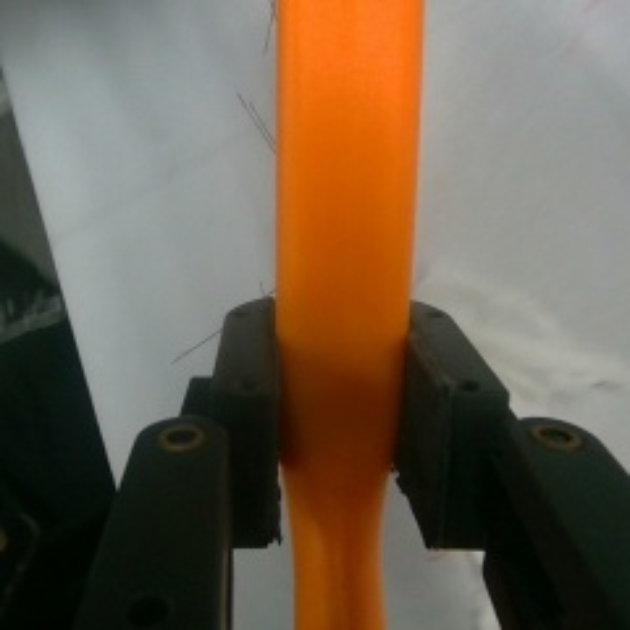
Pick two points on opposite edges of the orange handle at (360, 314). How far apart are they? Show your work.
Real size ≈ 2.0 cm
Endpoints: (279, 314), (408, 315)
Size in pixels = √((408 - 279)² + (315 - 314)²) = 129 px
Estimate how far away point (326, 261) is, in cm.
8.6
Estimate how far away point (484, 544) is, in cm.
7.9
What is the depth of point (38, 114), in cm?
24.3
